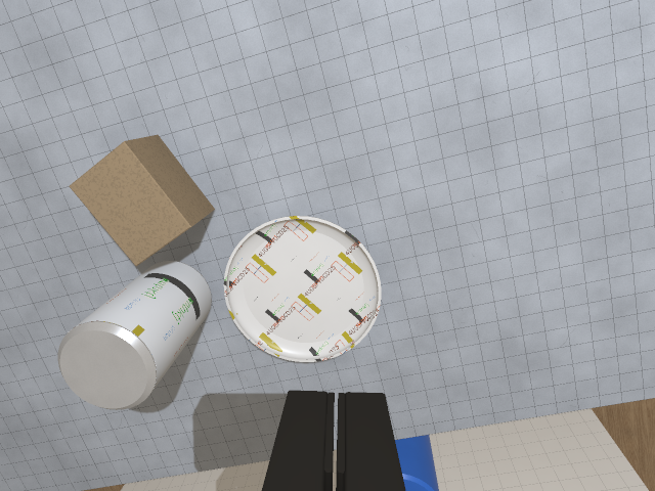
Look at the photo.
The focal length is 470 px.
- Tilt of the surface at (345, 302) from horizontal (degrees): 0°
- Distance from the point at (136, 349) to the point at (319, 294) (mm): 158 mm
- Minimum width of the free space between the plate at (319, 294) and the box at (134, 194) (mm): 33 mm
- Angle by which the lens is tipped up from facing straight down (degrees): 19°
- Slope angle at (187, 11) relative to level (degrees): 0°
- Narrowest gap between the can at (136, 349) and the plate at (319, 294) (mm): 15 mm
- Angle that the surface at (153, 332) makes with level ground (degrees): 90°
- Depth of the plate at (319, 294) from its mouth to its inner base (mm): 9 mm
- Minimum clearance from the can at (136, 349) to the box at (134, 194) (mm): 14 mm
